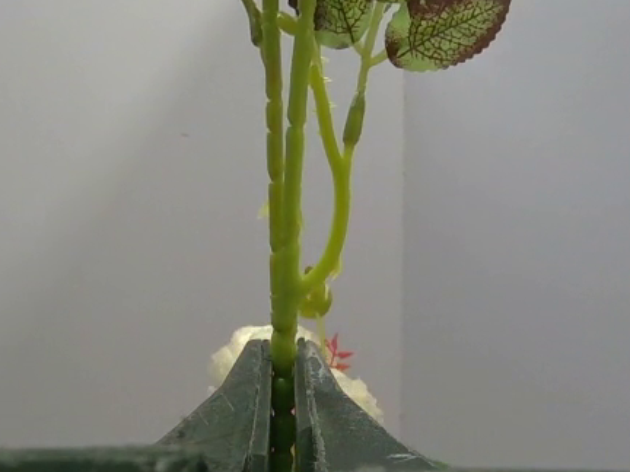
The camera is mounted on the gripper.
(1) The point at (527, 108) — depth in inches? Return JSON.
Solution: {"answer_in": 23.8}
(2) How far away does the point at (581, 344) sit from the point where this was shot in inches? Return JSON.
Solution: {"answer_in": 20.8}
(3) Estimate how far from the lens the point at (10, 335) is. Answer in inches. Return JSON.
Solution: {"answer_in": 18.4}
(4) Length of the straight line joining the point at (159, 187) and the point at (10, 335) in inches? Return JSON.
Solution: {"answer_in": 7.5}
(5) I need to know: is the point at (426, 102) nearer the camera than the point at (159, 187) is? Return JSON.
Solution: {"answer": false}
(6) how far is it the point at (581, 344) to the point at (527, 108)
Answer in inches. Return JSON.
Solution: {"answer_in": 9.6}
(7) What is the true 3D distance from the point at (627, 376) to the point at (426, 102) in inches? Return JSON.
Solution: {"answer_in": 15.1}
